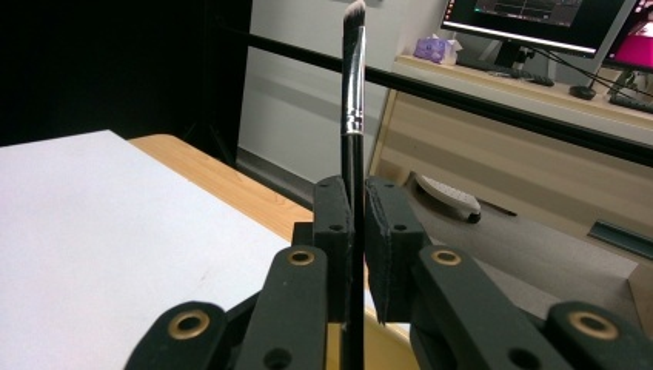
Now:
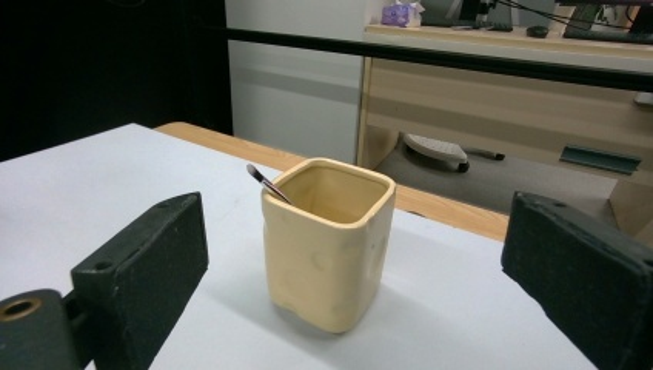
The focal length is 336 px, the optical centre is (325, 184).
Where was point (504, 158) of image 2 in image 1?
[517, 214]
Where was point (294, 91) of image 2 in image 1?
[309, 110]
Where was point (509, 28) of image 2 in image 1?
[549, 83]
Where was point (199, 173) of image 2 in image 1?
[167, 220]
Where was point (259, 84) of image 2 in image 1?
[273, 95]
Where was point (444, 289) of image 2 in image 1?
out of view
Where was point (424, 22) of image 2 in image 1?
[459, 61]
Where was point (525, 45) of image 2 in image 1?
[569, 105]
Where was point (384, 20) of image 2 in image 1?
[416, 53]
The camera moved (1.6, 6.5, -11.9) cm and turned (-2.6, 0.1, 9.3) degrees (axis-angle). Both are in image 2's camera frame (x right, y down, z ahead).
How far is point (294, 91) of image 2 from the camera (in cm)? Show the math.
Match in image 1: (309, 110)
Lens distortion: small
Corrected for the turn = (309, 110) rotated by (2.6, -0.1, -9.3) degrees = (295, 98)
Shift in y = 98 − 91 = 7 px, too small to triangulate
Depth ≈ 166.1 cm
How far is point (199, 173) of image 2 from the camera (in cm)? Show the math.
Match in image 1: (167, 220)
Lens distortion: small
Corrected for the turn = (167, 220) rotated by (2.6, -0.1, -9.3) degrees = (174, 230)
Shift in y = 230 − 173 = 57 px
Pixels from centre = 230 − 184 = 46 px
Depth = (focal length × move down − pixels from centre × move ahead) / shift = (336 × 6.5 − 46 × (-11.9)) / 57 = (2184 − (-547.4)) / 57 = 2731.4 / 57 = 47.9 cm
